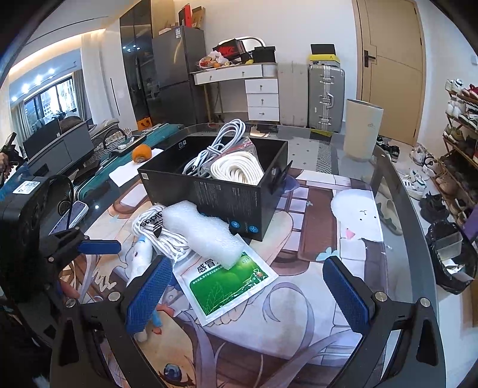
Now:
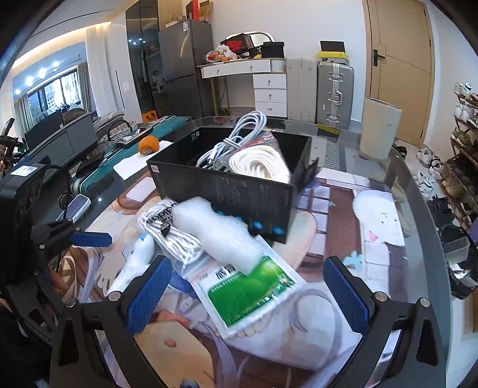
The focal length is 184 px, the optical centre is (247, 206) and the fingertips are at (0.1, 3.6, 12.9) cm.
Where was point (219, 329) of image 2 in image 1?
[199, 317]
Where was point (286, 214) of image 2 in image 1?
[259, 213]
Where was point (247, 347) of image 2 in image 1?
[223, 334]
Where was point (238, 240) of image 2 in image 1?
[220, 238]
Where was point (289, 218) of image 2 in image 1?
[261, 217]
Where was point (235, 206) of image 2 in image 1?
[215, 208]
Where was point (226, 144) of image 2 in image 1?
[209, 152]
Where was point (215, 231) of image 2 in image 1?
[200, 231]
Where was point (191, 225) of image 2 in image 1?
[179, 226]
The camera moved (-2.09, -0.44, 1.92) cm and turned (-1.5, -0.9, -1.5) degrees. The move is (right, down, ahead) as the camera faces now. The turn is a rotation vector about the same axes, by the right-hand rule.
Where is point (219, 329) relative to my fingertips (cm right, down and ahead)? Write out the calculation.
In image 1: (199, 317)
Lens distortion: too large to triangulate
Estimated depth ≈ 12.3 cm
Right of the camera ≈ -2.2 cm
Down from the camera ≈ 9.9 cm
Offset = (right, down, depth) − fingertips = (-2.2, 9.9, 12.3) − (0.1, 3.6, 12.9) = (-2.3, 6.3, -0.6) cm
Between the fingers? no
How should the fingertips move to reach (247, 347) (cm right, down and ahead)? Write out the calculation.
In image 1: (223, 334)
Lens distortion: too large to triangulate
Estimated depth ≈ 11.1 cm
Right of the camera ≈ 0.0 cm
Down from the camera ≈ 10.9 cm
Offset = (right, down, depth) − fingertips = (0.0, 10.9, 11.1) − (0.1, 3.6, 12.9) = (-0.1, 7.3, -1.8) cm
Between the fingers? no
